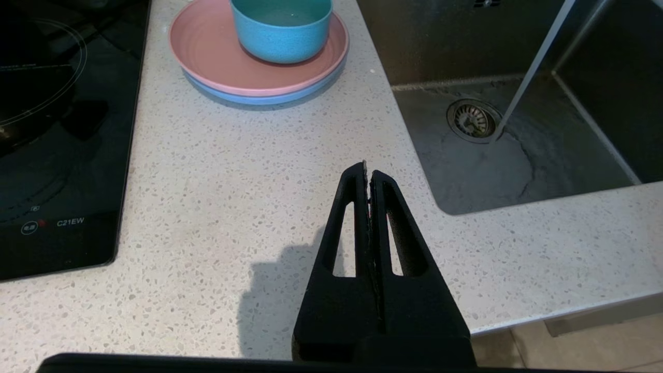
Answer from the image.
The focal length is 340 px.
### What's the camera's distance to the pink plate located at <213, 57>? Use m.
0.358 m

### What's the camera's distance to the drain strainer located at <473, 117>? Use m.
0.657 m

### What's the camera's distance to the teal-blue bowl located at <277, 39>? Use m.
0.334 m

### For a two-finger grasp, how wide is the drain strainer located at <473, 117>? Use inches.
3.8 in

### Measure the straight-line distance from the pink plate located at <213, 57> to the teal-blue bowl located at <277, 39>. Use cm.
7.7 cm

